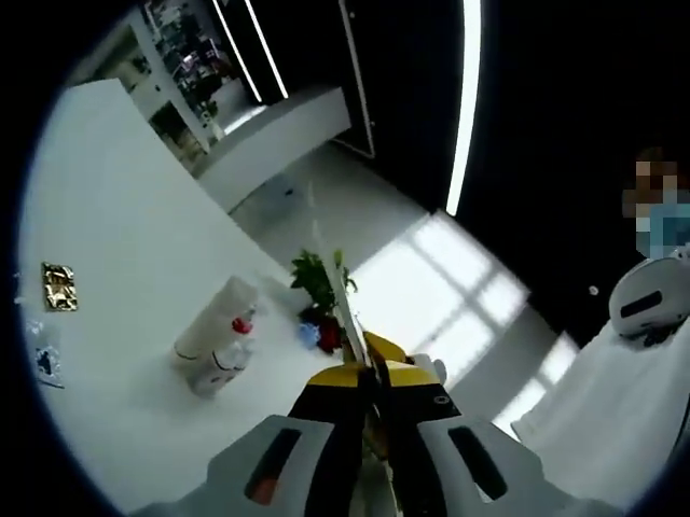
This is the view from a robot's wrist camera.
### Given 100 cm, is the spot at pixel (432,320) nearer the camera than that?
no

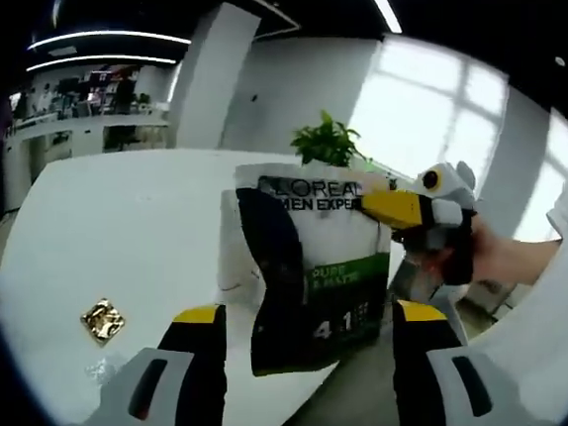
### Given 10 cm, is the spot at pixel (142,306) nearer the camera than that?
no

